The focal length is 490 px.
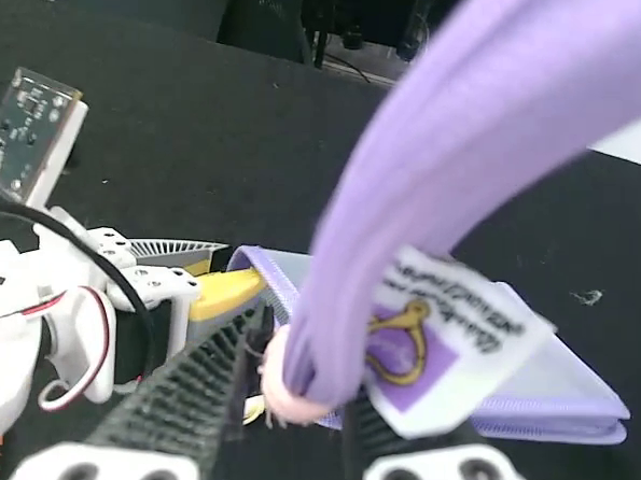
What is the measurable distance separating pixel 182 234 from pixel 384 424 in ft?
0.97

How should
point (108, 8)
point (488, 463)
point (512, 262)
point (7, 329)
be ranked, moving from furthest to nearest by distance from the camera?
point (108, 8), point (512, 262), point (7, 329), point (488, 463)

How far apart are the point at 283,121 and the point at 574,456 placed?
330 mm

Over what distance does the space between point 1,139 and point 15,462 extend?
0.585 ft

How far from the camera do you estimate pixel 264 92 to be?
1.461 feet

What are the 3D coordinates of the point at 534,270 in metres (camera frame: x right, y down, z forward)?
(0.161, 0.023, 0.368)

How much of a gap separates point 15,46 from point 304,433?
42.6 centimetres

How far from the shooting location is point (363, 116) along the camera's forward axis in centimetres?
44.2

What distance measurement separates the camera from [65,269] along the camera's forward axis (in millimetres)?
221

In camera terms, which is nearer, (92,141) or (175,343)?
(175,343)

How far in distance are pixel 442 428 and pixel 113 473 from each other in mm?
51

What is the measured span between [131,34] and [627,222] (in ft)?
1.56

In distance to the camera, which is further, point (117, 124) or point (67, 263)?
point (117, 124)

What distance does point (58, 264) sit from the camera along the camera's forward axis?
223 millimetres

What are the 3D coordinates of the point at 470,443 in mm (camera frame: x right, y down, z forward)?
(24, 33, 80)

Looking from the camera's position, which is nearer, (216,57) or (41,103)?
(41,103)

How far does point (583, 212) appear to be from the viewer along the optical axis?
0.40 metres

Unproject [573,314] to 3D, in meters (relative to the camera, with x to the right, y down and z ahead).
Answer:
(0.182, 0.054, 0.353)

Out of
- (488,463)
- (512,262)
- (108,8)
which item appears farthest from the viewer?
(108,8)

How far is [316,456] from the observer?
0.29m

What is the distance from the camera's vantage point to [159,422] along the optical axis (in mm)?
86

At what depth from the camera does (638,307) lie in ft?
1.19

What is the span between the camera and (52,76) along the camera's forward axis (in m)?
0.43
